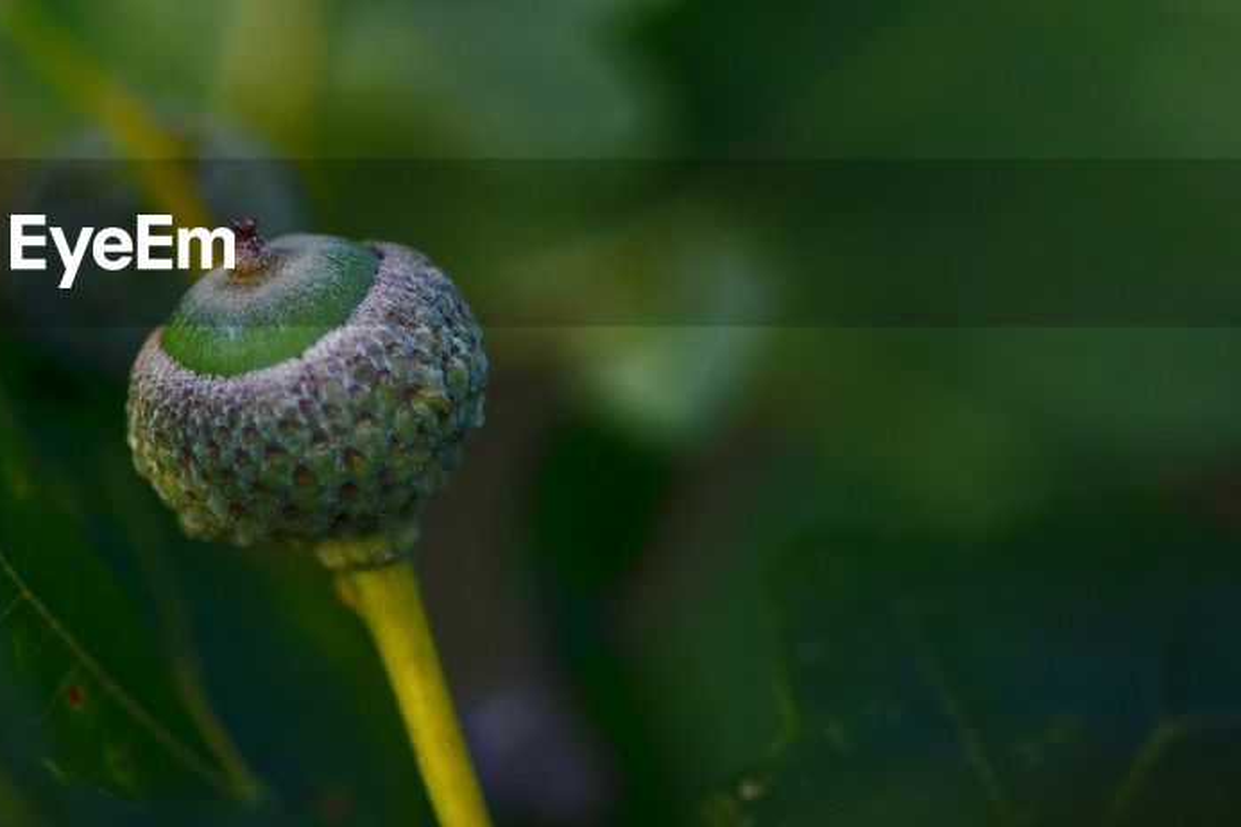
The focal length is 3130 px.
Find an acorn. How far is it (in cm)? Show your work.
Location: (308, 396)
Edge pixels: (135, 464), (479, 332)
Apparent span = √((479 − 135)² + (464 − 332)²) = 368 px
Actual span ≈ 1.3 cm
Depth = focal length × actual span ÷ apparent span = 3130 × 1.3 ÷ 368 = 11.1 cm
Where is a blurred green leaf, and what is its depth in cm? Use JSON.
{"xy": [1053, 40], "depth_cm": 16.5}
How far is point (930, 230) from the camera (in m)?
0.17
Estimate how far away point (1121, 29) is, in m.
0.16
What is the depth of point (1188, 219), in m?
0.17
